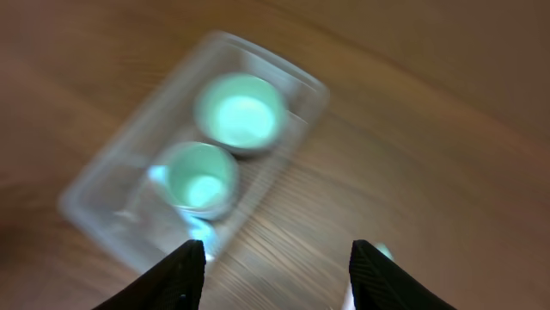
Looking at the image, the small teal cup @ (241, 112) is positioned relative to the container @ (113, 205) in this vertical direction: up.
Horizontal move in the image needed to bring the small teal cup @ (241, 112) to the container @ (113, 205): left.
